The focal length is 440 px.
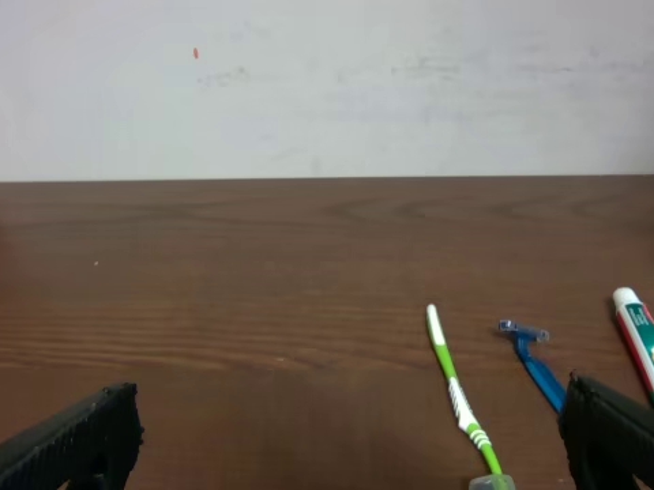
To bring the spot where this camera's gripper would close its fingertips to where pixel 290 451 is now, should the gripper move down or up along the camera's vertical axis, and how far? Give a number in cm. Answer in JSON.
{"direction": "down", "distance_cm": 9.1}

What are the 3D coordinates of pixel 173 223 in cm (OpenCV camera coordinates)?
(-18.1, -2.5, 52.8)

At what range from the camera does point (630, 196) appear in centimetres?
53.5

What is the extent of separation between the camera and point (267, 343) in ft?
1.14

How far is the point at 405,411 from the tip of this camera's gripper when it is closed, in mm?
210

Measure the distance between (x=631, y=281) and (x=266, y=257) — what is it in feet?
1.13

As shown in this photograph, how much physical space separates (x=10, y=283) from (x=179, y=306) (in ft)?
0.60

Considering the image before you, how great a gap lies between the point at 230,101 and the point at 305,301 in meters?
0.31

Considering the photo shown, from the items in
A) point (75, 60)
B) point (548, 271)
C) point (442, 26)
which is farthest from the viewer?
point (75, 60)

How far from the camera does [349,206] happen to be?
21.50 inches

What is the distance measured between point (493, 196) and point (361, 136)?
18.7 cm

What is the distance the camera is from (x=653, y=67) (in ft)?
1.70

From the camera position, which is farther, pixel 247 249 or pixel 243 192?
pixel 243 192

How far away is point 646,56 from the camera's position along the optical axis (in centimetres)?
51.2

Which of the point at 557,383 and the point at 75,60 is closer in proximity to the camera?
the point at 557,383

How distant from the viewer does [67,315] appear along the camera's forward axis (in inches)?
15.30

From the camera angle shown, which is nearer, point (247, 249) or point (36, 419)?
point (36, 419)

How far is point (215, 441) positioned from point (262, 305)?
133mm

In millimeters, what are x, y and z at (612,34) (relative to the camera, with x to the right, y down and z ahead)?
(334, -246, 502)

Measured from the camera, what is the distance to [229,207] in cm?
55.7

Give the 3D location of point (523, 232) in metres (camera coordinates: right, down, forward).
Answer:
(0.214, -0.014, 0.473)

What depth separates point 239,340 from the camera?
35.1 cm

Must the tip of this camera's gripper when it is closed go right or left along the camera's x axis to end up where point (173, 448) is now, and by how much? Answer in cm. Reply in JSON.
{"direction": "left", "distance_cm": 9.6}

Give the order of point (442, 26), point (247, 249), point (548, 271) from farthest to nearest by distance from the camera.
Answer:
point (442, 26) > point (247, 249) > point (548, 271)

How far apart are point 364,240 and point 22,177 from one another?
0.52 metres

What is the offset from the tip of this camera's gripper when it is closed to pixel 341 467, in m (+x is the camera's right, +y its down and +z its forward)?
(0.006, 0.095, 0.160)

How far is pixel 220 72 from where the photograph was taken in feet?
1.80
